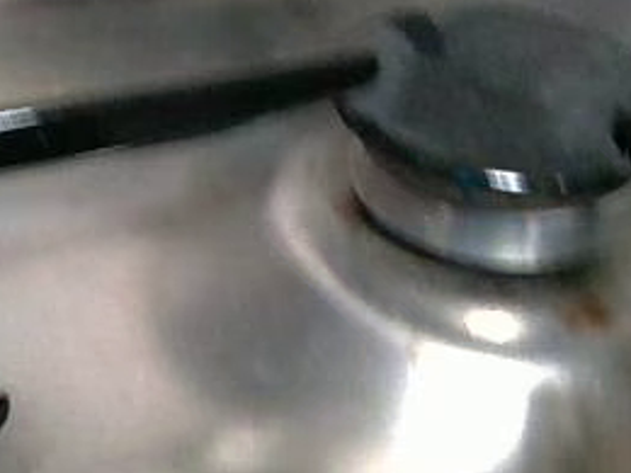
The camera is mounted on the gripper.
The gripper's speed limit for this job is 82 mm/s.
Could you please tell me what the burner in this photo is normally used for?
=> It is normally used for heating pots and pans when cooking.
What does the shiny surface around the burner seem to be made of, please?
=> It seems to be made of metal, probably stainless steel.
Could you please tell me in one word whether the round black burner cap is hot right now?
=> Unknown
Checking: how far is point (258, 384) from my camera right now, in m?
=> 0.134 m
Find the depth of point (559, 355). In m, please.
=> 0.139 m
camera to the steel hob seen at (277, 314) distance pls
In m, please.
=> 0.145 m
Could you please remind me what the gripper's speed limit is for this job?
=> The gripper's speed limit for this job is 82 mm/s.
